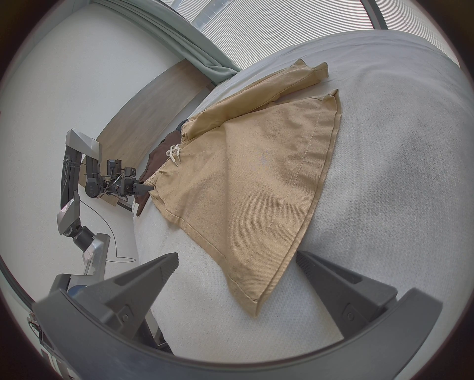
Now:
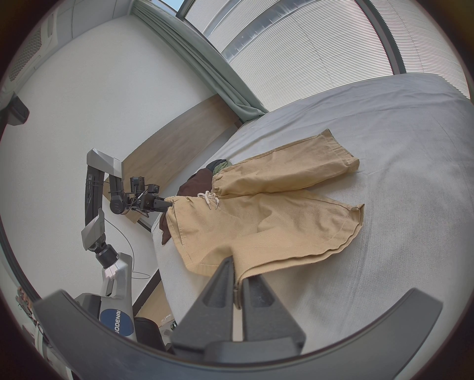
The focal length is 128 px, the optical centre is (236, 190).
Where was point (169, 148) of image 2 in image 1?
[138, 121]
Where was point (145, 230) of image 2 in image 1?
[126, 211]
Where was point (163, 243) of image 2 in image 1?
[138, 214]
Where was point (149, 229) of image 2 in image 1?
[130, 209]
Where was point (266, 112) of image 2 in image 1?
[239, 70]
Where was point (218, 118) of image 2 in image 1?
[188, 83]
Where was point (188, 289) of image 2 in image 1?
[152, 250]
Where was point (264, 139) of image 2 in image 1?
[233, 89]
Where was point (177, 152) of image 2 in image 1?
[147, 123]
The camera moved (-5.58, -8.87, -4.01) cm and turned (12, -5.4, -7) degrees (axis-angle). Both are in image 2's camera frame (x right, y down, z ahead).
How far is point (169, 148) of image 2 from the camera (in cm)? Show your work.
In image 1: (138, 121)
Lens distortion: too large to triangulate
Estimated depth ≈ 97.8 cm
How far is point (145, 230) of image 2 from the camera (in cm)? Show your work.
In image 1: (126, 211)
Lens distortion: too large to triangulate
Estimated depth ≈ 90.4 cm
